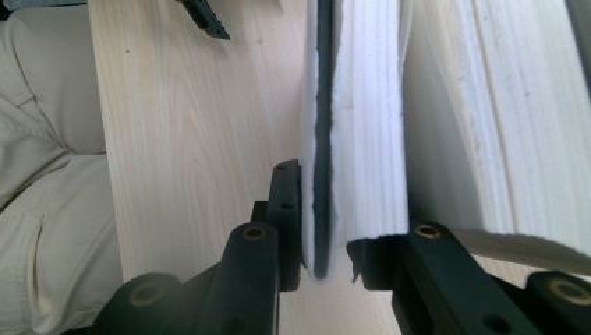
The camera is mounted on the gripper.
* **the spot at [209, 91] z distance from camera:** 27.2 centimetres
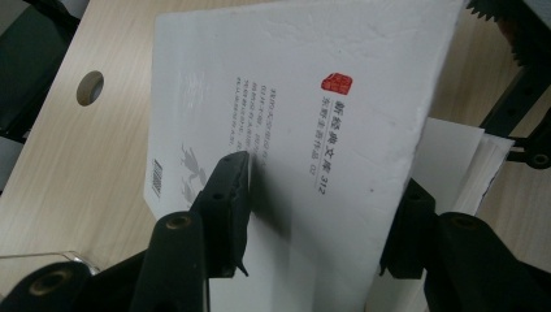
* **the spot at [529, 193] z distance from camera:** 17.7 centimetres
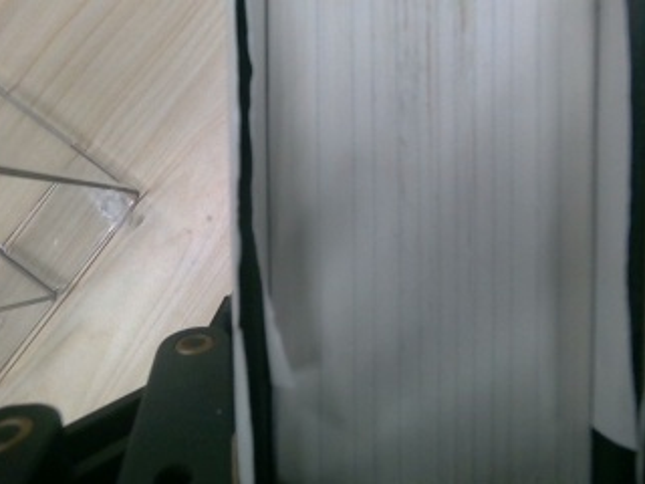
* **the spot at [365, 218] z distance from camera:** 6.6 centimetres
